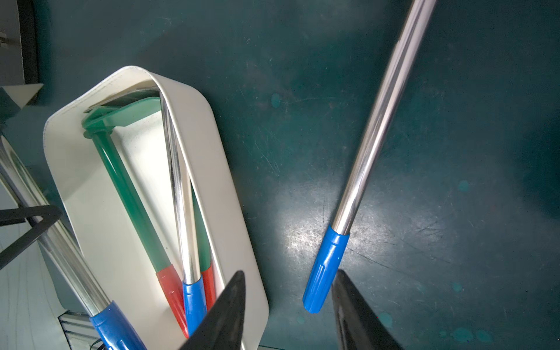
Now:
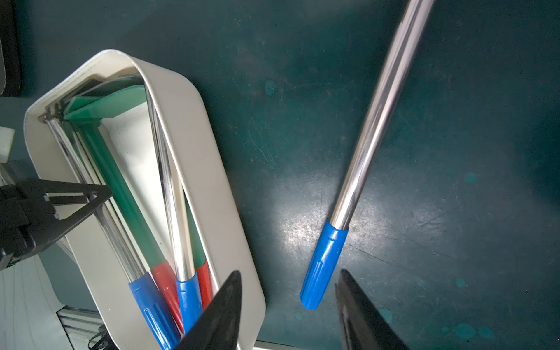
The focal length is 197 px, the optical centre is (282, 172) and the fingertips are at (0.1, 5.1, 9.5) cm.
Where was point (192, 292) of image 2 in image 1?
[198, 295]
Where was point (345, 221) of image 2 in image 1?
[346, 226]
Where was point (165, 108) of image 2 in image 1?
[180, 118]
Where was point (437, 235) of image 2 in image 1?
[433, 240]
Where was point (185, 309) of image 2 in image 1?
[190, 312]
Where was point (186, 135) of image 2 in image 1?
[198, 144]
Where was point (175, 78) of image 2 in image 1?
[188, 91]
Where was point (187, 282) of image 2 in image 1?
[193, 284]
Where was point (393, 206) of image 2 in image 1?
[392, 212]
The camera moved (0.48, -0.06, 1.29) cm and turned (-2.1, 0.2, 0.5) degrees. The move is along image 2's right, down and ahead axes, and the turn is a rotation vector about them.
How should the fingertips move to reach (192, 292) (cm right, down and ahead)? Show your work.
Match in image 1: (198, 295)
Lens distortion: small
Without the rotation = (198, 295) rotated by (2.1, -0.2, -0.5) degrees = (200, 286)
Disparity in x = 200 − 192 = 8 px, too small to triangulate
Depth by eye ≈ 26.6 cm
Right of the camera ≈ -12.2 cm
Down from the camera ≈ 15.1 cm
Offset = (right, down, depth) − fingertips = (-12.2, 15.1, 26.6) − (0.1, 5.1, 9.5) = (-12.3, 10.0, 17.1) cm
Between the fingers? no
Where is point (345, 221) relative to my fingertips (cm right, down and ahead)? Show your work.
Match in image 1: (346, 226)
Lens distortion: small
Without the rotation = (346, 226) rotated by (2.1, -0.2, -0.5) degrees = (345, 218)
Disparity in y = 218 − 221 = -3 px, too small to triangulate
Depth by eye ≈ 20.3 cm
Right of the camera ≈ 6.4 cm
Down from the camera ≈ 4.7 cm
Offset = (right, down, depth) − fingertips = (6.4, 4.7, 20.3) − (0.1, 5.1, 9.5) = (6.3, -0.4, 10.8) cm
Between the fingers? no
